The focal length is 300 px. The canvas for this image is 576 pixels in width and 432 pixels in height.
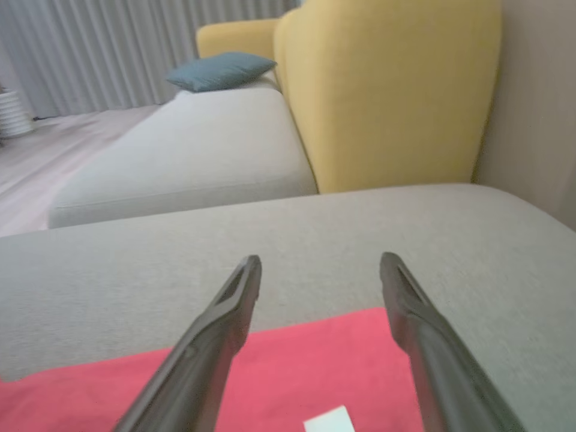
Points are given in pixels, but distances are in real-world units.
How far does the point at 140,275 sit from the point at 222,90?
52.86 inches

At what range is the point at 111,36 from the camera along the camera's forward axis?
10.605 feet

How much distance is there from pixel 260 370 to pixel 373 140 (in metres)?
0.437

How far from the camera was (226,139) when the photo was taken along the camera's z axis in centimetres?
78.0

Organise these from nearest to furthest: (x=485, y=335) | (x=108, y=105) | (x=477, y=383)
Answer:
(x=477, y=383), (x=485, y=335), (x=108, y=105)

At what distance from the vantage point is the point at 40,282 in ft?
1.064

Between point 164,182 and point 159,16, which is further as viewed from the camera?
point 159,16

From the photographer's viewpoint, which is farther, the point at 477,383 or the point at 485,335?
the point at 485,335

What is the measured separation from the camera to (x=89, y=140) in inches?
97.20

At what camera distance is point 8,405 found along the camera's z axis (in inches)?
7.15

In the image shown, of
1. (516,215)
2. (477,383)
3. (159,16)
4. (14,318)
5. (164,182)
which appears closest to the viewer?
(477,383)

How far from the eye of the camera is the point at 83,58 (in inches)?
130.17

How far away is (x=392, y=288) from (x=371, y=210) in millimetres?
310

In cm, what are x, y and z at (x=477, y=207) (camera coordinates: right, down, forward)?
(25.8, -1.3, 38.1)

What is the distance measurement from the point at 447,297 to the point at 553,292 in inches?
3.93

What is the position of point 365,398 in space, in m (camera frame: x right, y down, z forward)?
(0.046, 0.108, 0.163)

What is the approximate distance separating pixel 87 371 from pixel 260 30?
2798 millimetres

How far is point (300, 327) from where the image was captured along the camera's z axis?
0.725ft

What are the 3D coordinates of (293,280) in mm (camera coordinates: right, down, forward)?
(5, 62, 279)

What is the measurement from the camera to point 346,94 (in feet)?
1.606

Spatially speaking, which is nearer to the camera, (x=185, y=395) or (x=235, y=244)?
(x=185, y=395)

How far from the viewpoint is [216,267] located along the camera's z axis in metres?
0.307

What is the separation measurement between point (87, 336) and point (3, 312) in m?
0.114
